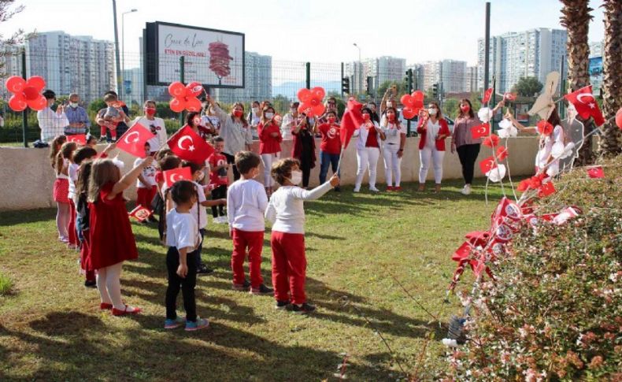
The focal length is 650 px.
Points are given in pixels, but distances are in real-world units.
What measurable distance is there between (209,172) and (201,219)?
290 centimetres

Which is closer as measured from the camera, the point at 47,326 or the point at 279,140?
the point at 47,326

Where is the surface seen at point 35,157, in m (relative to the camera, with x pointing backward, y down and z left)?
(-11.60, -0.59, 4.90)

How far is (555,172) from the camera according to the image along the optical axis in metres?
5.54

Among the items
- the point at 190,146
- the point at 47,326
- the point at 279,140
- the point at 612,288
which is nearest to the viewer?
the point at 612,288

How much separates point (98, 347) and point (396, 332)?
7.94 ft

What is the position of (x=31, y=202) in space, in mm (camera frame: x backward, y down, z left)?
(-11539, 209, 4962)

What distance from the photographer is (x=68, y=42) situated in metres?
13.4

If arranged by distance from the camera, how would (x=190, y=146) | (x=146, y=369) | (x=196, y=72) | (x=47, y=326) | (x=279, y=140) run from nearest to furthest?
(x=146, y=369)
(x=47, y=326)
(x=190, y=146)
(x=279, y=140)
(x=196, y=72)

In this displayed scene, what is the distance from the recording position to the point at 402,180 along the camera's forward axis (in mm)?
15867

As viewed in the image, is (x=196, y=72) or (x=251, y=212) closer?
(x=251, y=212)

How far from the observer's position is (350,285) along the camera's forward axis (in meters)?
6.89

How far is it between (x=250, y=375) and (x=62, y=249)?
15.8 ft

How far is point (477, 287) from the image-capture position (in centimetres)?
367

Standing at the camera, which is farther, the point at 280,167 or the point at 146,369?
the point at 280,167

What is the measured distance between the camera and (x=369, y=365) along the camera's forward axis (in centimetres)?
478

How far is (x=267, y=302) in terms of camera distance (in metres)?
6.30

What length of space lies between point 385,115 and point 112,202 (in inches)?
351

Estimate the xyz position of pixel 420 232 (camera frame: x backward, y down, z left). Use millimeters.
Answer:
(-9625, 617, -1624)

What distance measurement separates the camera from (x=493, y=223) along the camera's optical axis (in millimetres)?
5023

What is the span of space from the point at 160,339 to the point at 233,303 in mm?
1071

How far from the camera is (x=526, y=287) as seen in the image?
338 centimetres

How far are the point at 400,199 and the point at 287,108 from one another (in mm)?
3398
